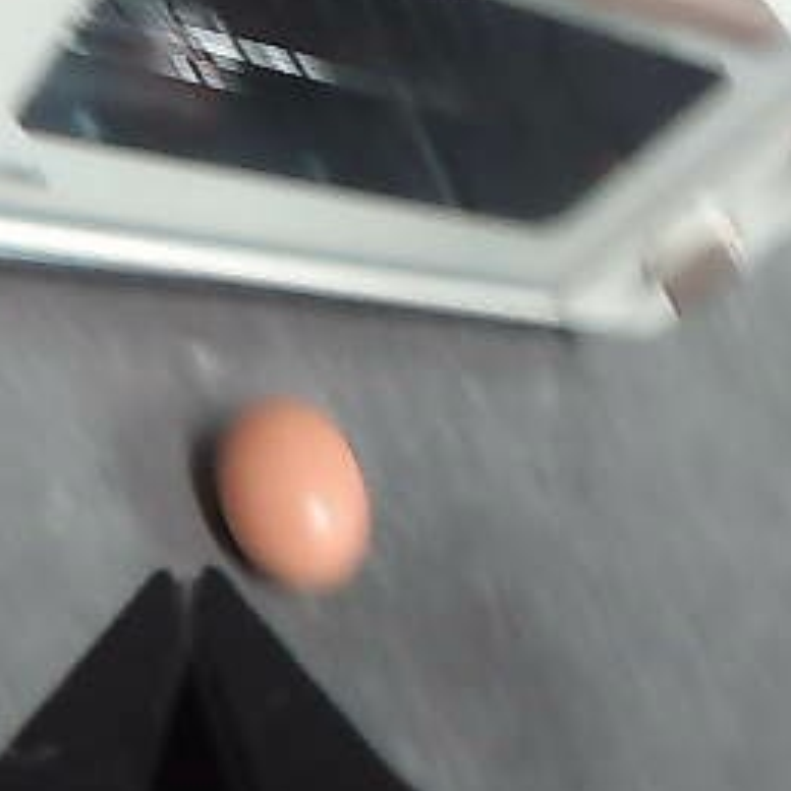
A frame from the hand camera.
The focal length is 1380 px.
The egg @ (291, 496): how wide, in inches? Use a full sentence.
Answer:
The span of the egg @ (291, 496) from edge to edge is 1.8 inches.
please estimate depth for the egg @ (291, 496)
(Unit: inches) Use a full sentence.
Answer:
The range from the camera to the egg @ (291, 496) is 16.2 inches.
